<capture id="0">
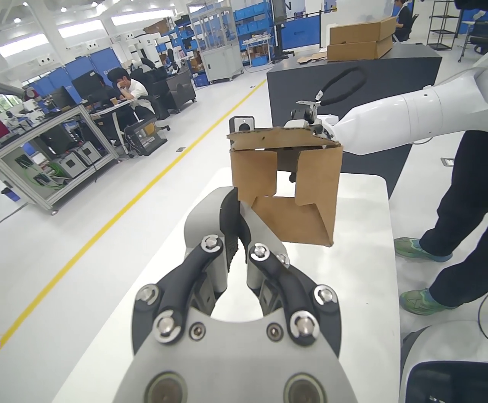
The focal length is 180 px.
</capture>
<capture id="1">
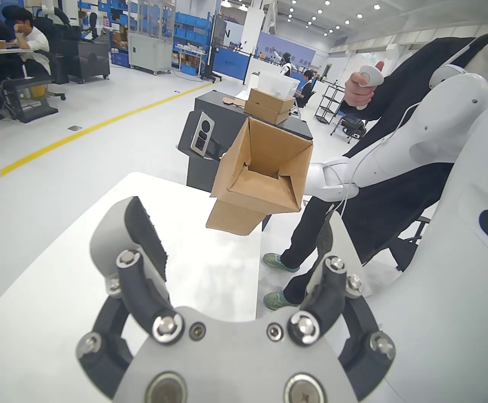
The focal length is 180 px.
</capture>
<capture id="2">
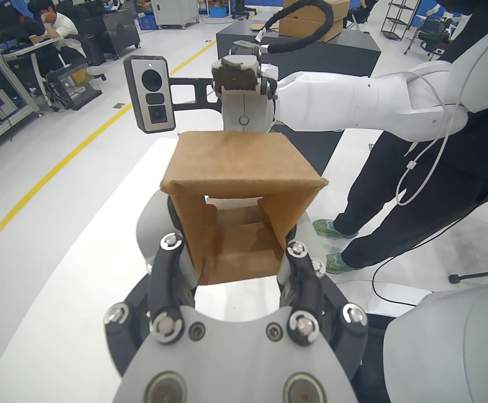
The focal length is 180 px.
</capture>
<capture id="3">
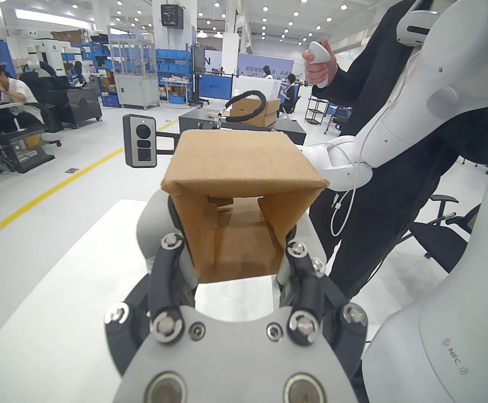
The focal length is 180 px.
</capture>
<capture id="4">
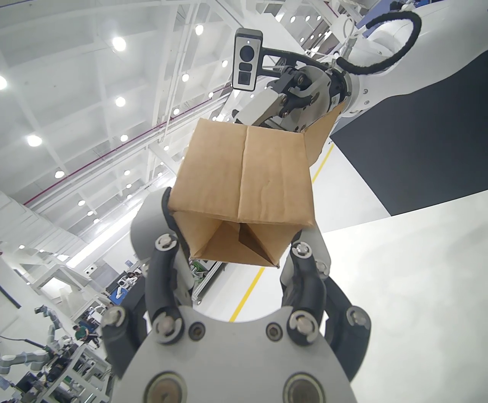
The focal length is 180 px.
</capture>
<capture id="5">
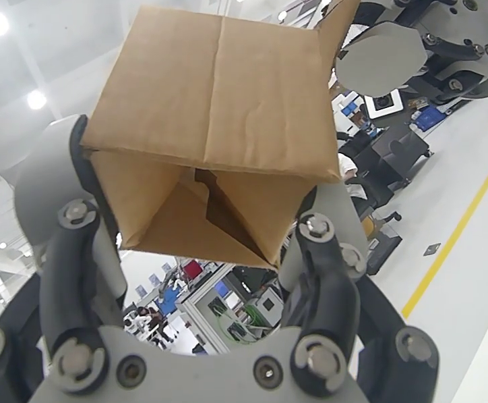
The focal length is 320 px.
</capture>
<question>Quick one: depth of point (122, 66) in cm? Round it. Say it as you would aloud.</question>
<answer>eleven centimetres</answer>
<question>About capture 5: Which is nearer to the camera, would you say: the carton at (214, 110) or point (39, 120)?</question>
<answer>the carton at (214, 110)</answer>
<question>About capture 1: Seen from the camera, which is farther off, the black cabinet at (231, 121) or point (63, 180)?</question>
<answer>point (63, 180)</answer>
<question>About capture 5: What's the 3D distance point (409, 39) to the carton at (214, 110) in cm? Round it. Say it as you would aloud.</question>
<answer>sixteen centimetres</answer>
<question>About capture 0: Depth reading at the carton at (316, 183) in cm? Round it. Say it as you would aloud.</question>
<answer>twelve centimetres</answer>
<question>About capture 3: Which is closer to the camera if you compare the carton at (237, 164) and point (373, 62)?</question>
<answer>the carton at (237, 164)</answer>
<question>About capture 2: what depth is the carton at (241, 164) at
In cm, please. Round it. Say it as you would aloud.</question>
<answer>nine centimetres</answer>
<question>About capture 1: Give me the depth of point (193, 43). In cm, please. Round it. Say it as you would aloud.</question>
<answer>four hundred ninety-four centimetres</answer>
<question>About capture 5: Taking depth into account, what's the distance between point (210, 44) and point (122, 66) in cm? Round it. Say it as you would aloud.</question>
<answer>four centimetres</answer>
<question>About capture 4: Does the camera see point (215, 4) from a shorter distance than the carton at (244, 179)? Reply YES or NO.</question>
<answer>NO</answer>
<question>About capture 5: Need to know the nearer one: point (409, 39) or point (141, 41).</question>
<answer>point (141, 41)</answer>
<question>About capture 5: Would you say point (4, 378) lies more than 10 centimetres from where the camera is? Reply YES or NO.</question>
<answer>NO</answer>
